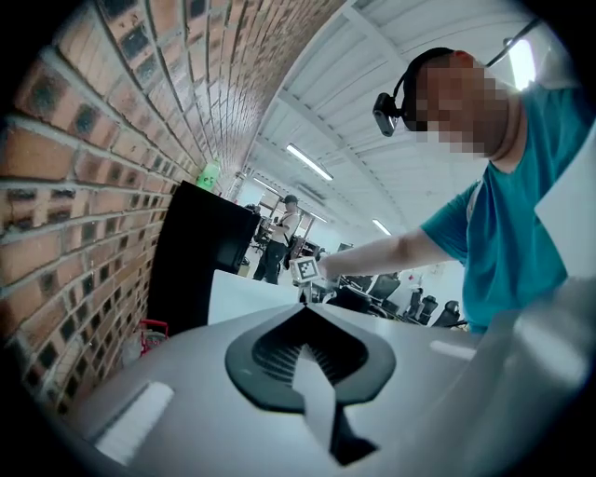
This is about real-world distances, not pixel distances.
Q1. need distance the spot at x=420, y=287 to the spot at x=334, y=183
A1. 3.5 m.

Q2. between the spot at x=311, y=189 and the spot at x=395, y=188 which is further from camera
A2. The spot at x=311, y=189.

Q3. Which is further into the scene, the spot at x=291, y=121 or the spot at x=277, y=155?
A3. The spot at x=277, y=155.

